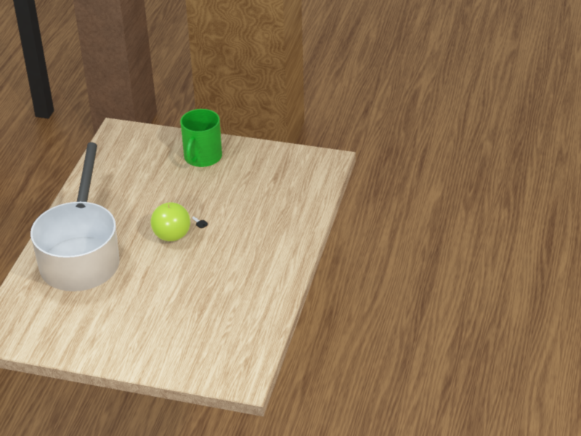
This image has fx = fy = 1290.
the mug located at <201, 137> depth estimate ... 2.8 m
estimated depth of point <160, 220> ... 2.6 m
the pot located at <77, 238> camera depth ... 2.7 m
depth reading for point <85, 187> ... 2.7 m
